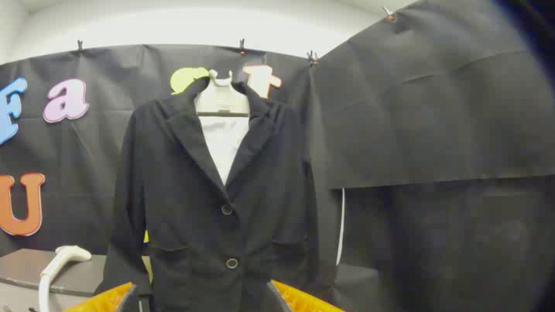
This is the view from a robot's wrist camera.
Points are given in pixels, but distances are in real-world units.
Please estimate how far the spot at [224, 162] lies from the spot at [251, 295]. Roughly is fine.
~33 centimetres
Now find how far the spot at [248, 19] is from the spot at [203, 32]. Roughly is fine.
~30 centimetres
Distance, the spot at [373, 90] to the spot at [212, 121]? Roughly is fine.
~69 centimetres
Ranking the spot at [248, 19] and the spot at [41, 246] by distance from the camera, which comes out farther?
the spot at [248, 19]
